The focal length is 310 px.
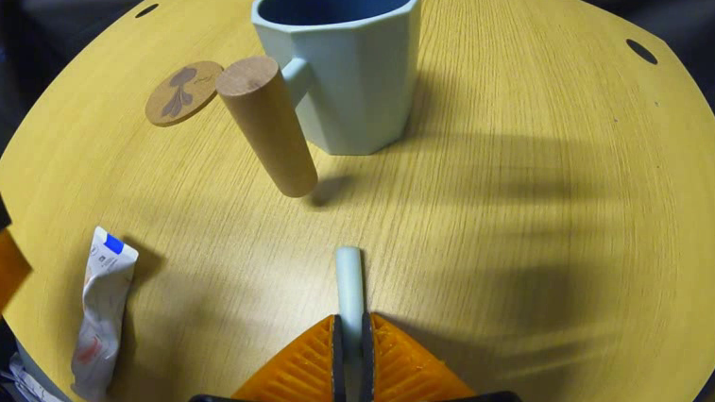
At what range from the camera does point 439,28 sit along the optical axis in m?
0.234

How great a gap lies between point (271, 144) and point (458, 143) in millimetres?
120

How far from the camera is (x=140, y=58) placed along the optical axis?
10.59 inches

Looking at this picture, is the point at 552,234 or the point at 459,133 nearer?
the point at 552,234

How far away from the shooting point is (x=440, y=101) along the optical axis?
0.194 metres

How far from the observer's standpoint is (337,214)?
0.167 meters

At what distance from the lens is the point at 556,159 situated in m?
0.168

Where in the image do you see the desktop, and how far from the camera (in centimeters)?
(550,228), 15.1 centimeters

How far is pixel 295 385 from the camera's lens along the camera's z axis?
8.2 centimetres

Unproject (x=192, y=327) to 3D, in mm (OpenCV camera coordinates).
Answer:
(-97, 85, 144)

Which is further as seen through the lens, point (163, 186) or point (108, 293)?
point (163, 186)

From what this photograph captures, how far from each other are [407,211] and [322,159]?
0.209 ft

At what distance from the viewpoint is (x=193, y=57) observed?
0.246m

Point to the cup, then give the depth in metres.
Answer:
(345, 58), 0.106 metres

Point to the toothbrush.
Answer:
(348, 280)

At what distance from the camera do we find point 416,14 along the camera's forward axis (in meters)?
0.103

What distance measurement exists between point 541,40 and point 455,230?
251 millimetres

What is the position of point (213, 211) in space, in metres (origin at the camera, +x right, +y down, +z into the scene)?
(-0.089, 0.008, 0.174)

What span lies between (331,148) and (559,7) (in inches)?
15.89

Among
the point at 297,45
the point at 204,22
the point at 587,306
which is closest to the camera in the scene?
the point at 297,45
